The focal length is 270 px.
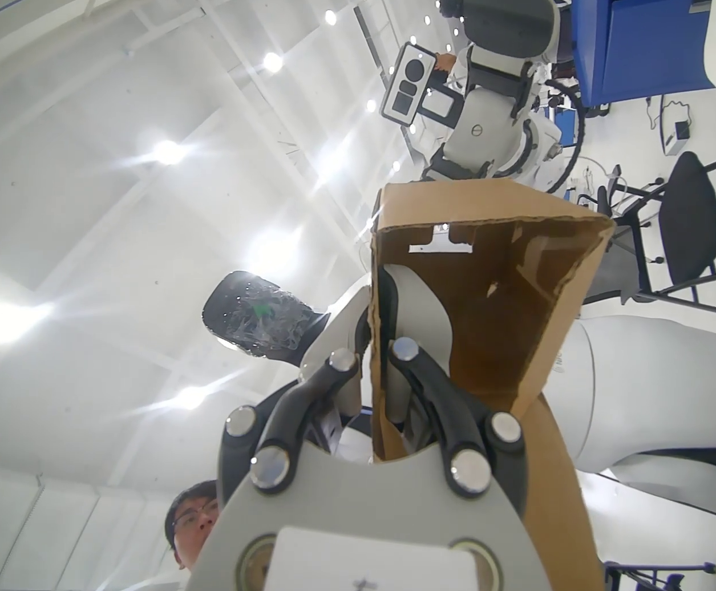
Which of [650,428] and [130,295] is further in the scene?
[130,295]

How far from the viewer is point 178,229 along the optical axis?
3336 millimetres

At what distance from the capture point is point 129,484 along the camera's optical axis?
11.135 ft

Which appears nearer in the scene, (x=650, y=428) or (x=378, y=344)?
(x=378, y=344)

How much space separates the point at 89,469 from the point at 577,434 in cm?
484.2

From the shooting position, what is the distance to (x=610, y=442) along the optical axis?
1.053 feet

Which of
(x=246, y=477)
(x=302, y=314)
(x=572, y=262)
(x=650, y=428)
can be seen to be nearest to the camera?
(x=246, y=477)

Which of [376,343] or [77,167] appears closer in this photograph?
[376,343]

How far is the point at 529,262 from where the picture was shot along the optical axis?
0.433 feet

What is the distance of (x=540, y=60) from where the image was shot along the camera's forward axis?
0.521 ft

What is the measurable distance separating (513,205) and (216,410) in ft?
15.31

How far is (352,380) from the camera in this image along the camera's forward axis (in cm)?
8.5

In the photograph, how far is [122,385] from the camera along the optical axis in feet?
10.56

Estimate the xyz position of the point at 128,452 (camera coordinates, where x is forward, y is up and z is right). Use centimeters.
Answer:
(334.7, -197.7, -287.3)

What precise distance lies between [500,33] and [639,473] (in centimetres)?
51.4

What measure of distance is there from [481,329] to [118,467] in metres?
4.86

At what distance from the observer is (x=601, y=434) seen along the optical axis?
325 millimetres

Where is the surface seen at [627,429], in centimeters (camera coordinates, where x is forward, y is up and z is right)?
(30.8, -16.3, 32.6)

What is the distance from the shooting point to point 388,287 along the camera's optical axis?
4.36 inches

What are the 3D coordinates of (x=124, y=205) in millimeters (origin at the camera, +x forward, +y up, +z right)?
(2939, 999, -2596)

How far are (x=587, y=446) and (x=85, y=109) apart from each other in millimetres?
4406

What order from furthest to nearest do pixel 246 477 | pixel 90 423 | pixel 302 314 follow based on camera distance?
pixel 90 423 → pixel 302 314 → pixel 246 477

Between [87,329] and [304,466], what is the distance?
4.14 m
